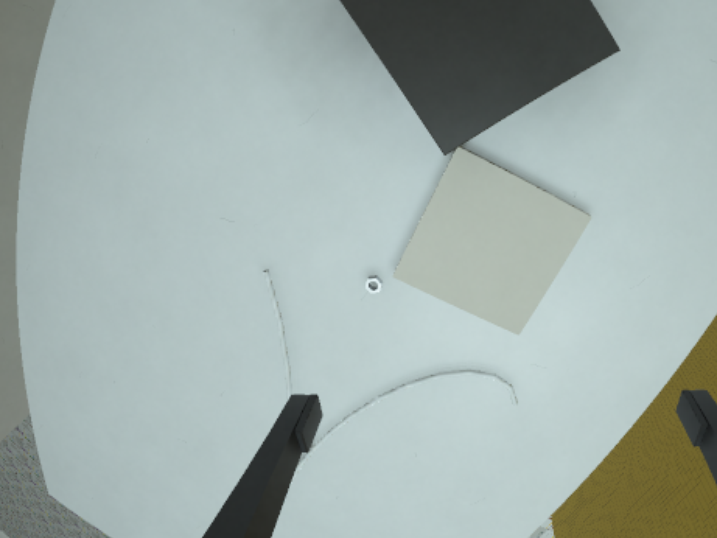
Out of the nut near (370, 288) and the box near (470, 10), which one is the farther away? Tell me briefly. Farther: the nut
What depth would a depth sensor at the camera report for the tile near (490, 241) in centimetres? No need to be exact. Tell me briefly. The tile near (490, 241) sits about 26 cm away.
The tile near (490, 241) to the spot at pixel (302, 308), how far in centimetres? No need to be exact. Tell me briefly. About 13 cm, straight-line.
